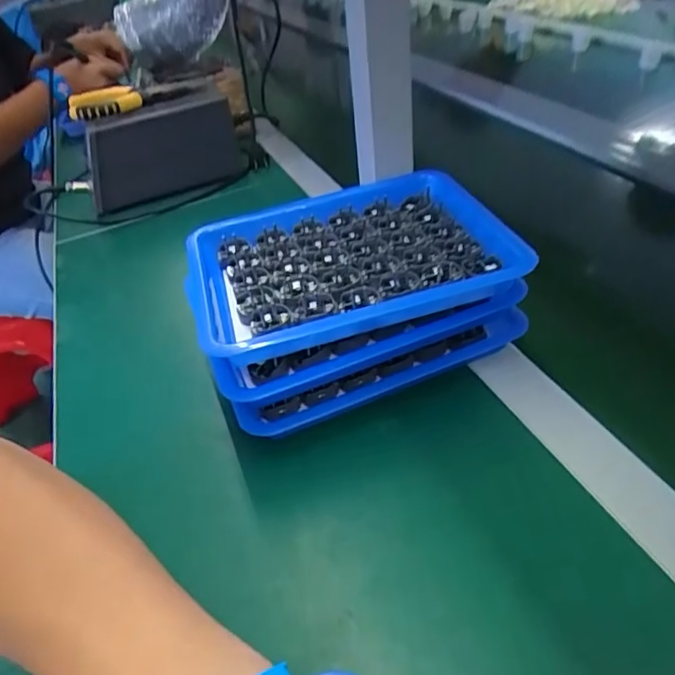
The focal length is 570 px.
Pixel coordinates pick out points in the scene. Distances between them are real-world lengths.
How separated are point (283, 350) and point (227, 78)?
66.8 cm

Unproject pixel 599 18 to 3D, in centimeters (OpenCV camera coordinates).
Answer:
(60.1, -73.1, 129.9)

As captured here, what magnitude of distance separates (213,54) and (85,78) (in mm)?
234

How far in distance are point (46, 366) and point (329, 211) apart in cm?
135.4

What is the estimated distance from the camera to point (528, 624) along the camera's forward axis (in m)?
0.266

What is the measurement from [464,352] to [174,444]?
0.722ft

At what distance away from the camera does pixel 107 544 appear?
0.250 m

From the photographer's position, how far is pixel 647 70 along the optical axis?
1.015m

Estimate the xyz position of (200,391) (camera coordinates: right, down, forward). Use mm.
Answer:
(-109, 43, 451)

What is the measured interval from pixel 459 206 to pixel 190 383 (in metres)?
0.260

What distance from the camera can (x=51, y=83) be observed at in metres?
0.869

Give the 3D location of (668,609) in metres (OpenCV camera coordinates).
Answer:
(0.148, 0.121, 0.253)

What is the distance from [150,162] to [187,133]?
6.0 cm

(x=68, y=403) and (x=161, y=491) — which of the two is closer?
(x=161, y=491)

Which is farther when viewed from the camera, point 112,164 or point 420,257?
point 112,164

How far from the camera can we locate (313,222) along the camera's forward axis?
17.76 inches

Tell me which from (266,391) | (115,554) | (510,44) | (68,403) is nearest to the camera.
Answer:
(115,554)

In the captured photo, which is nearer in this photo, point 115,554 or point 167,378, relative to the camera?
point 115,554

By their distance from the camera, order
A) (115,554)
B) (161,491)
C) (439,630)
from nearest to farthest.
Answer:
(115,554) → (439,630) → (161,491)

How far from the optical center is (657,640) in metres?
0.248

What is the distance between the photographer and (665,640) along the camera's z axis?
9.74 inches

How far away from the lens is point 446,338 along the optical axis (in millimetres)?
399

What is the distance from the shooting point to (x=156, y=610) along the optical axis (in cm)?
22.3
